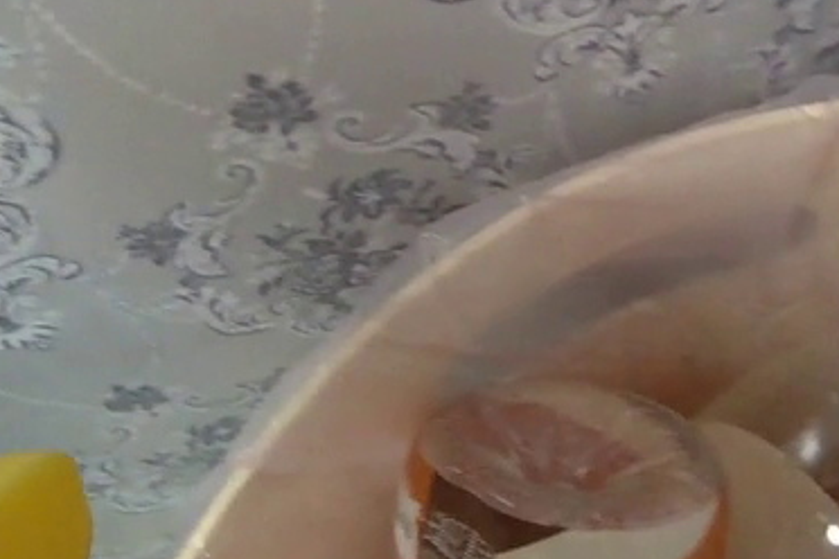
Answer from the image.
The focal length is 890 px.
The bin at (420, 282) lies ahead of the gripper tips, along the gripper axis, by 6.0 centimeters.
With respect to the fingers, the bin at (420, 282) is located on the left.
